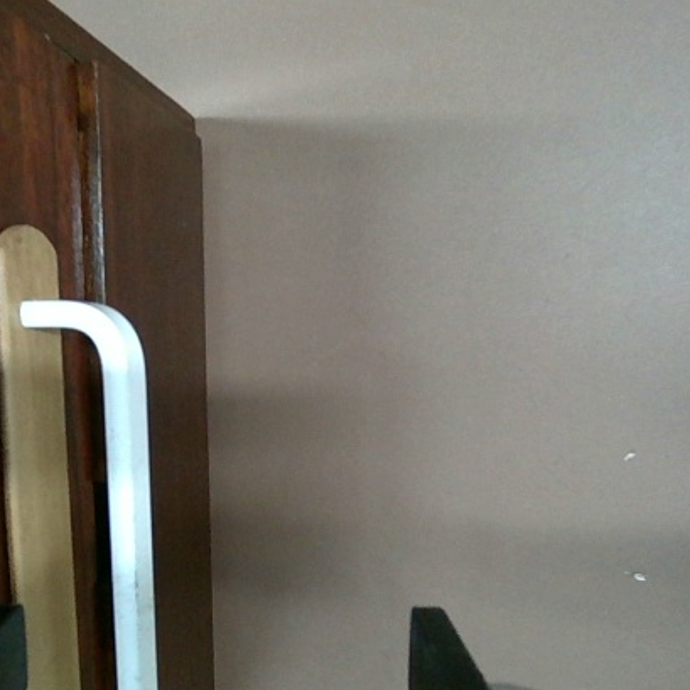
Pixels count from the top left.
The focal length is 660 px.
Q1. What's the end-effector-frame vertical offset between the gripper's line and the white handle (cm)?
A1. Target offset 8.0 cm up.

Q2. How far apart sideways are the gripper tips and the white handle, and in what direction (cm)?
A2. 3.1 cm left, roughly.

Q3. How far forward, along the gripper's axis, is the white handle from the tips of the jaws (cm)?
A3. Close to 1.7 cm.

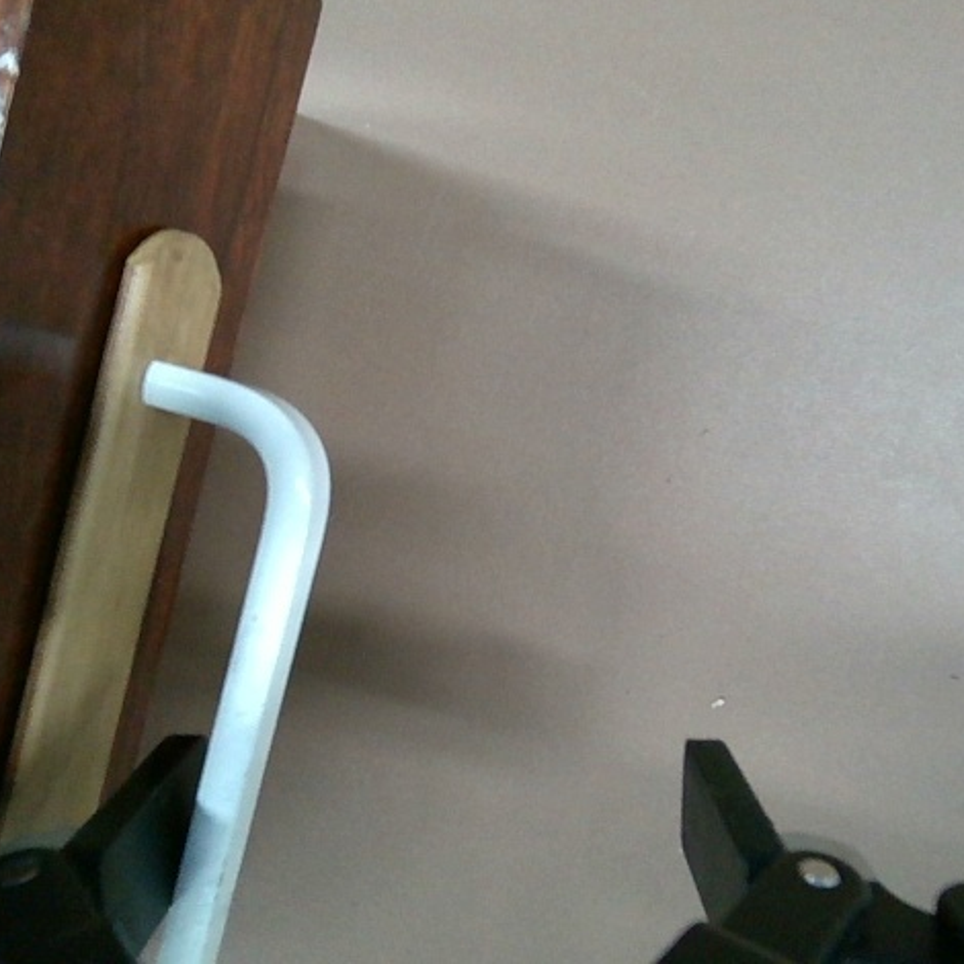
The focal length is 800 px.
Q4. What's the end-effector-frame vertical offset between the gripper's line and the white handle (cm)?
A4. Target offset 7.5 cm up.

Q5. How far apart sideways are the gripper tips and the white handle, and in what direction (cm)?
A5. 2.7 cm left, roughly.

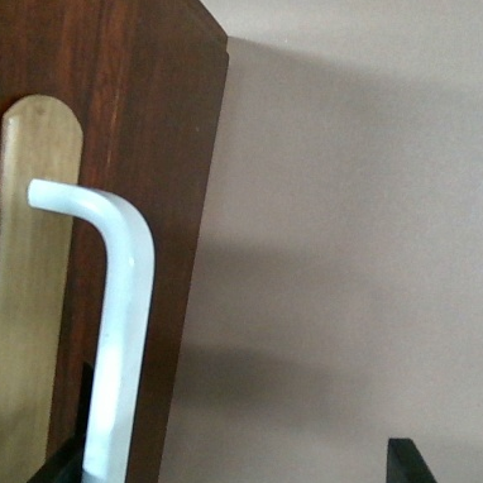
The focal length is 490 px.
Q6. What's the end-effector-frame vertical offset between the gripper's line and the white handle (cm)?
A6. Target offset 7.9 cm up.

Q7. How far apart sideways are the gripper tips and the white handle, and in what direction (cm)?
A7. 2.7 cm left, roughly.

